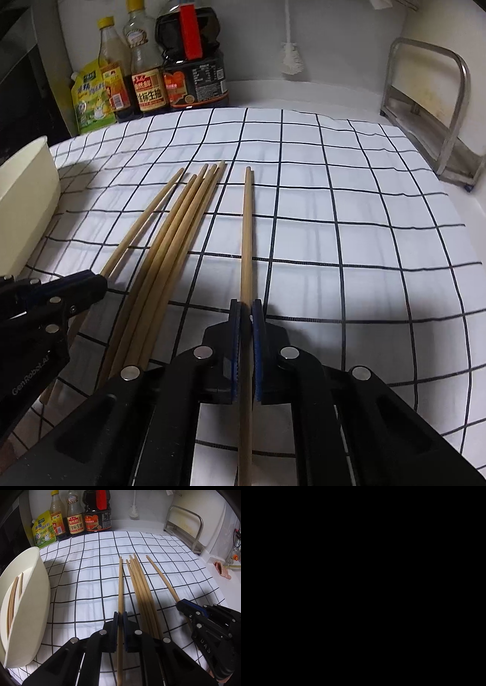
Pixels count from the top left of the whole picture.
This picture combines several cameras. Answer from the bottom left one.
Q1. Depth of the checked cloth at column 90, row 565 from the viewer?
A1. 195 millimeters, roughly.

Q2. Is the spot at column 164, row 585 located more distant from the camera compared to the spot at column 191, row 545? Reply YES or NO.
A2. NO

Q3. Is the distance from the camera to the spot at column 106, row 525 greater than the distance to the spot at column 91, row 642? Reply YES or NO.
A3. YES

Q4. More than 90 millimeters between the camera and the spot at column 132, row 612? Reply YES or NO.
A4. YES

Q5. Need depth of the spot at column 166, row 646 from the camera.
A5. Maybe 57 millimeters.

Q6. distance from camera to the spot at column 164, row 586?
A6. 170 millimeters from the camera.

